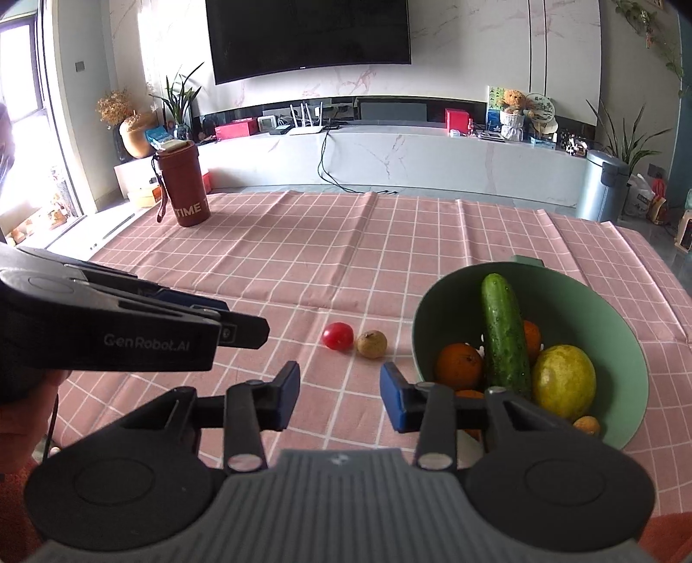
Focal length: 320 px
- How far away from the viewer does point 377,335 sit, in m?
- 0.288 meters
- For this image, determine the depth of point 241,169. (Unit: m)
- 1.811 meters
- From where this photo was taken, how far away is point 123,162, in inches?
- 79.0 inches
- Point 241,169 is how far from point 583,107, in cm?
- 213.1 centimeters
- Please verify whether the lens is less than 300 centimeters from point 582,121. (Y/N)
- Y
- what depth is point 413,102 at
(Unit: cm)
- 162.8 centimeters
